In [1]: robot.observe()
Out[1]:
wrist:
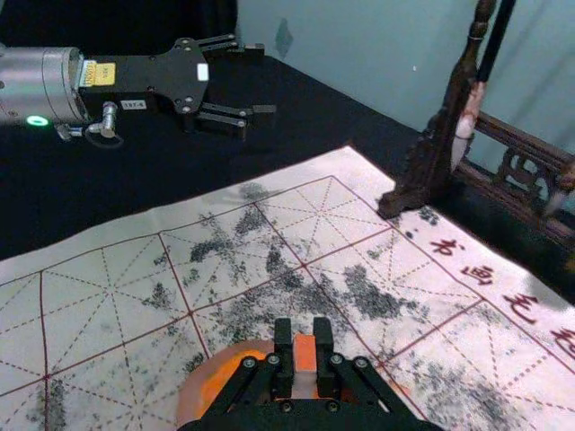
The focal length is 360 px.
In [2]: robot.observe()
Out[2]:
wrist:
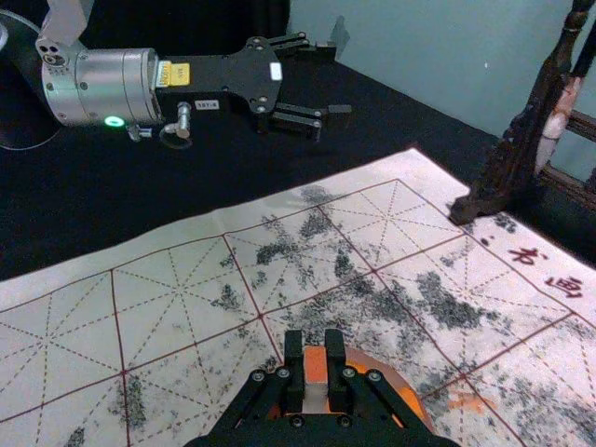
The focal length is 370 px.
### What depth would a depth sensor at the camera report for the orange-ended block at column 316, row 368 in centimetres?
About 14.1cm.

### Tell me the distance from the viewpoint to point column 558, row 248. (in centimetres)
About 30.3cm.

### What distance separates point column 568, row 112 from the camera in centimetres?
About 25.2cm.

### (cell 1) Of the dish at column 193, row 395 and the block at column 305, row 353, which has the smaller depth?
The block.

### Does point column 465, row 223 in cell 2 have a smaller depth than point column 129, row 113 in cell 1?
No.

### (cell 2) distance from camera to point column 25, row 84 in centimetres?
About 25.9cm.

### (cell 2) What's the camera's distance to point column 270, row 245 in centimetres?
About 32.9cm.

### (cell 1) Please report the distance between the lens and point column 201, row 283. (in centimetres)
About 28.6cm.

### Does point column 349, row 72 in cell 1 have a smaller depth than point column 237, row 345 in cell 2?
No.

